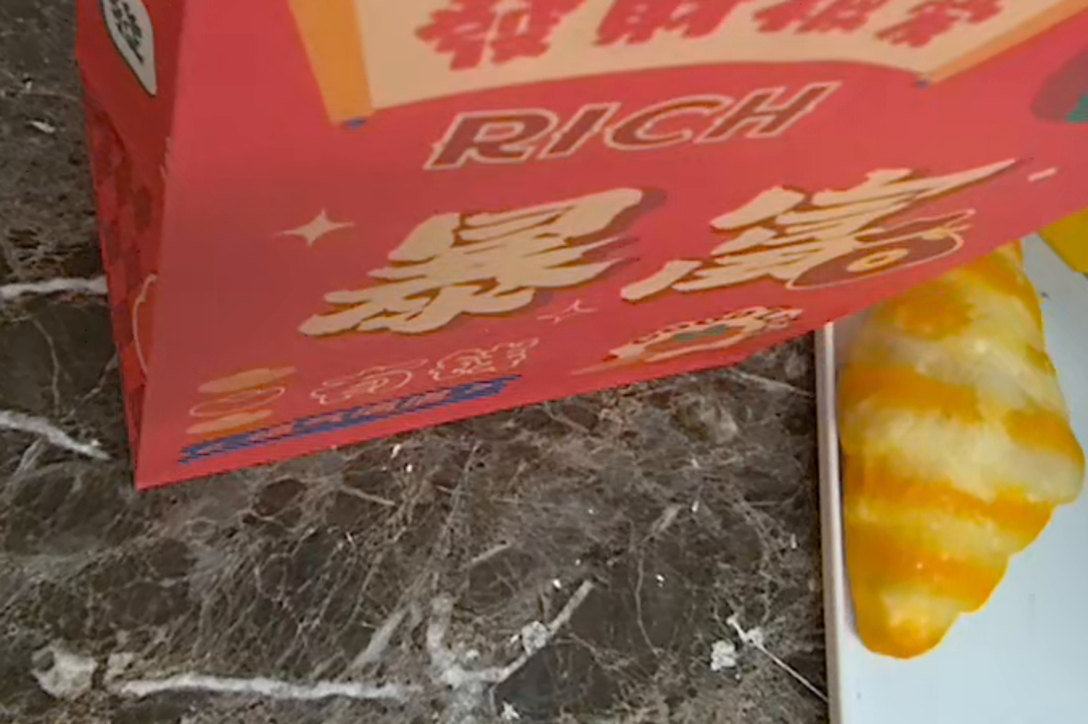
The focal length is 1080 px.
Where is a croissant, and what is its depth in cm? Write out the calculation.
Location: (964, 464)
Opposite edges: (844, 485), (1068, 421)
Apparent size = √((1068 − 844)² + (485 − 421)²) = 233 px
Real size ≈ 7.0 cm
Depth = focal length × real size ÷ apparent size = 1080 × 7.0 ÷ 233 = 32.4 cm
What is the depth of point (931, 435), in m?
0.33
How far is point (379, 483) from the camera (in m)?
0.33
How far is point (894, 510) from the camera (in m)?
0.34
